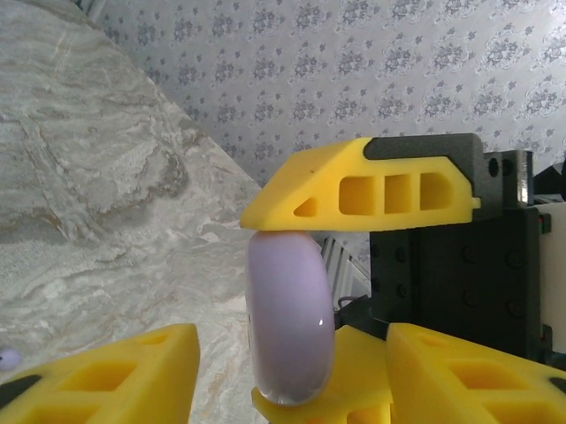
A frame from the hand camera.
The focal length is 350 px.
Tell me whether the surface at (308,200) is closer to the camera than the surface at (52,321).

Yes

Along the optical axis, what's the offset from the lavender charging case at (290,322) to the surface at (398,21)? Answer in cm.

How much farther the surface at (398,21) is than the lavender charging case at (290,322) from the camera: 53.4 cm.

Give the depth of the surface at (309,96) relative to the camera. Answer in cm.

The camera is separated from the surface at (309,96) by 70.7 cm.

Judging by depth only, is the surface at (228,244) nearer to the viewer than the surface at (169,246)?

No

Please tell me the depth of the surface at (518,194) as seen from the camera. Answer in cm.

The surface at (518,194) sits 11.6 cm from the camera.

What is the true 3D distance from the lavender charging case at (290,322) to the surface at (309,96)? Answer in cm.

From the lavender charging case at (290,322) to the surface at (309,96) it is 68.1 cm.

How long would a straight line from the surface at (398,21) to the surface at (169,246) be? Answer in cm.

Going straight from the surface at (398,21) to the surface at (169,246) covers 54.7 cm.

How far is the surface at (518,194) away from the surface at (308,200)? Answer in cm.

From the surface at (518,194) to the surface at (308,200) it is 7.7 cm.

